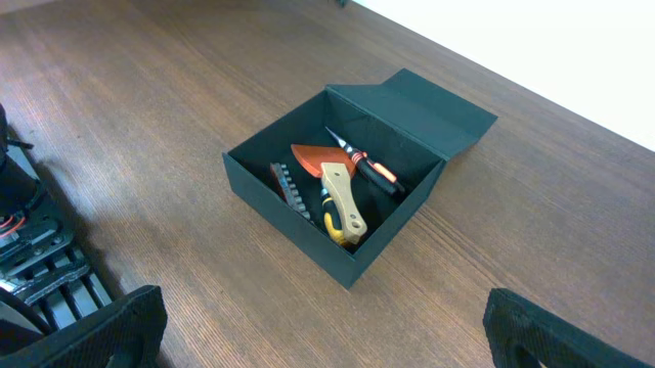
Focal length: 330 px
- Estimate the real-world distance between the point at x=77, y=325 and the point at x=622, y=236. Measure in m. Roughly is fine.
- about 0.60 m
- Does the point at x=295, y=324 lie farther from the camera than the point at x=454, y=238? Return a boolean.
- false
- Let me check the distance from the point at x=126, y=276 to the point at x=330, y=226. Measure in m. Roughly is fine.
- about 0.24 m
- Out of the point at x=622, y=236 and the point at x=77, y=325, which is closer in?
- the point at x=77, y=325
